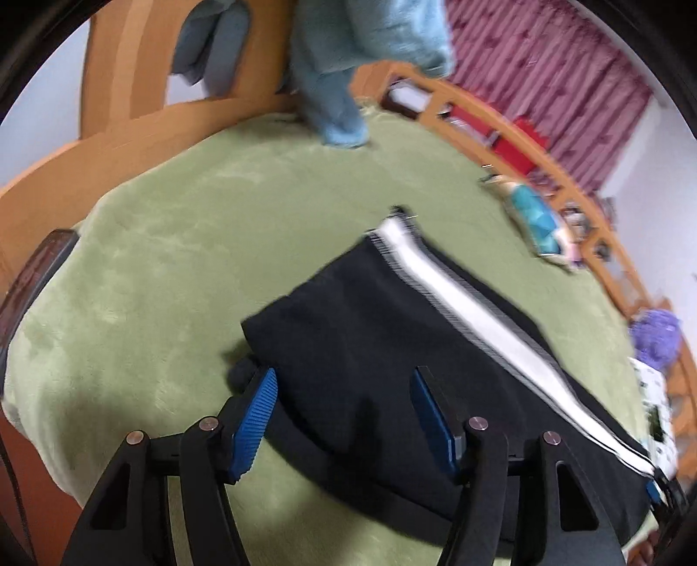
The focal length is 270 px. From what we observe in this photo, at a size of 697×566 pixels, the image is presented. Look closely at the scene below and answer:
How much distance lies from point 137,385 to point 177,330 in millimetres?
41

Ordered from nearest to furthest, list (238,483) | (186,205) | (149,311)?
(238,483) → (149,311) → (186,205)

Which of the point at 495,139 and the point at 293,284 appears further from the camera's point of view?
the point at 495,139

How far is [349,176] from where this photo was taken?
0.357m

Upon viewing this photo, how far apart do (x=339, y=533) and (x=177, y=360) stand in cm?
12.6

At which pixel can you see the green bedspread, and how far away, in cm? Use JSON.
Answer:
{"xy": [174, 244], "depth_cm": 16.6}

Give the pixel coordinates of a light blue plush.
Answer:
(348, 65)

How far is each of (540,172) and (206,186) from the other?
2594mm

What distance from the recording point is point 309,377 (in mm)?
133

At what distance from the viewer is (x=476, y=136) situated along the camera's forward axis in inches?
56.17

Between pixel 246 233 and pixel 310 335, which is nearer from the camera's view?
pixel 310 335

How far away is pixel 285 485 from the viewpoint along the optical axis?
0.110m

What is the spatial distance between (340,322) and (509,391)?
15.5 centimetres

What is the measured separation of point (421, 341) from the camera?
18.4 cm

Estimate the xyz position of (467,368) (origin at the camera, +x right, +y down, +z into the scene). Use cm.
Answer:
(9.3, 4.9, 18.6)

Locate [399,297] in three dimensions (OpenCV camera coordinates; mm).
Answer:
(40, -5, 197)

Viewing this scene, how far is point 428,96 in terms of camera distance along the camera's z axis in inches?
55.77

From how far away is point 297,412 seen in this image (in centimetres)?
12.8

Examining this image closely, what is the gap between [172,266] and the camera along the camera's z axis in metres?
0.155
